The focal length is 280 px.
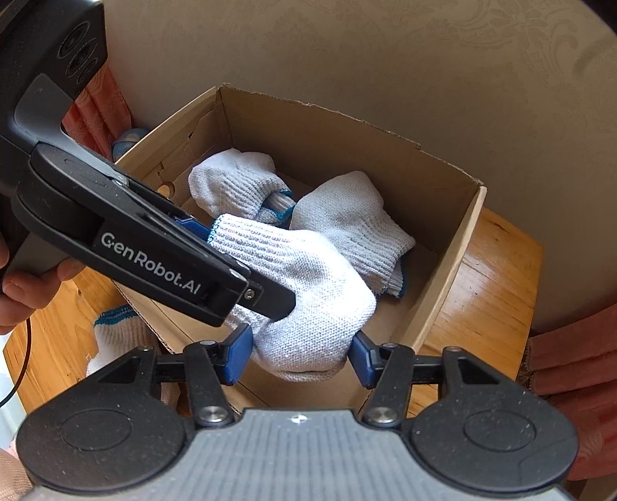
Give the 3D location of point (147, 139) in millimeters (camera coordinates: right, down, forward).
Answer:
(-151, -125, 239)

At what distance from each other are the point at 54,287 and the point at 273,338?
11.8 centimetres

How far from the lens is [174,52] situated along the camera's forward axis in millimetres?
544

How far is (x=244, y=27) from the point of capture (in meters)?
0.415

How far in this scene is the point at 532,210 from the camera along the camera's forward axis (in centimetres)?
40.2

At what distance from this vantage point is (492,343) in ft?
0.744

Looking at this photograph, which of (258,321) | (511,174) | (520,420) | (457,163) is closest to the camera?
(520,420)

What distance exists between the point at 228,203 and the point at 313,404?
201 mm

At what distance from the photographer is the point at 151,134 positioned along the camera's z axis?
9.43 inches

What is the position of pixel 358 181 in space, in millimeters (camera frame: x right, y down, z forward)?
(54, -76, 248)

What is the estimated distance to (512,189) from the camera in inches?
15.84

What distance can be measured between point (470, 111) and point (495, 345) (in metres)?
0.351

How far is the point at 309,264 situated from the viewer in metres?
0.167

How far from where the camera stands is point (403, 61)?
0.342 meters

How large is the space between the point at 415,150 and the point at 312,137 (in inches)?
4.07

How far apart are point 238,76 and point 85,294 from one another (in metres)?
0.545

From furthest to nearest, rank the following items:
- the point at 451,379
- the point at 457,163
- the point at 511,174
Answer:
the point at 457,163, the point at 511,174, the point at 451,379

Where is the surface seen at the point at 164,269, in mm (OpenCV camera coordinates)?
(-39, 1, 78)

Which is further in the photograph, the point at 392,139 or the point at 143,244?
the point at 392,139

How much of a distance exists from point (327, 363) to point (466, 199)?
16.7cm

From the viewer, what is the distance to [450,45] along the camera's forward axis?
0.275 m

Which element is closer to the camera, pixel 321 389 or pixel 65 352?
pixel 321 389
